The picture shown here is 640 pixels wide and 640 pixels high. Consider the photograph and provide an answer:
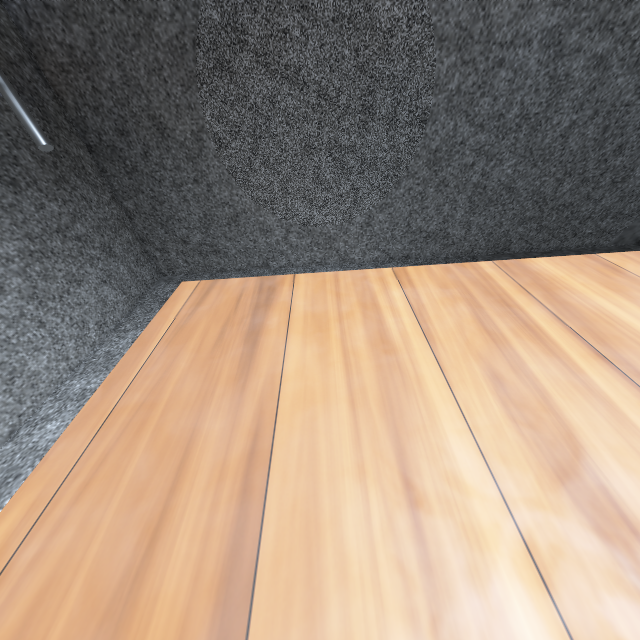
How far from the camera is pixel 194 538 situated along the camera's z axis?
0.134 metres

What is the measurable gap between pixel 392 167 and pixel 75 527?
6.207ft

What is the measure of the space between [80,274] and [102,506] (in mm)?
1791

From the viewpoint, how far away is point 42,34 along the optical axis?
1.164 meters

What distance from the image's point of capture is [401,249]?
1.916m

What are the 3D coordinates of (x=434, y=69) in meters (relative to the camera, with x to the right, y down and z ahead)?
(0.603, -1.319, 1.257)

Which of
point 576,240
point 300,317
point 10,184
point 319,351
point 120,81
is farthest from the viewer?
point 576,240

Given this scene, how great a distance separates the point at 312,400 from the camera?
0.193 meters

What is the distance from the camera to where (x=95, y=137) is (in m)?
1.427

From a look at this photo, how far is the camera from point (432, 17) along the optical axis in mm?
1143

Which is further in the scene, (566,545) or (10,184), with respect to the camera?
(10,184)

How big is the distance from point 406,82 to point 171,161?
1.451 metres

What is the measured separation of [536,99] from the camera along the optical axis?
1338mm

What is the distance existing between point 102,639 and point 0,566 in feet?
0.260

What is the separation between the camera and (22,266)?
111.6cm

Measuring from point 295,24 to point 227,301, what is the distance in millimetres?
1638

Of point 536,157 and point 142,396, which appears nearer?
point 142,396

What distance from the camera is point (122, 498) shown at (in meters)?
0.151

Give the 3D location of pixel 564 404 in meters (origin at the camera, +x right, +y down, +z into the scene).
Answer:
(0.181, 0.063, 0.177)

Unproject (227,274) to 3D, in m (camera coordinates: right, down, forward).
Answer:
(-0.777, -0.382, 2.004)

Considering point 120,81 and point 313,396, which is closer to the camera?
point 313,396

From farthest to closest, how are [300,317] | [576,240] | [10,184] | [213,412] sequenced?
1. [576,240]
2. [10,184]
3. [300,317]
4. [213,412]

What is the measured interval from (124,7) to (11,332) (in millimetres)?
1584
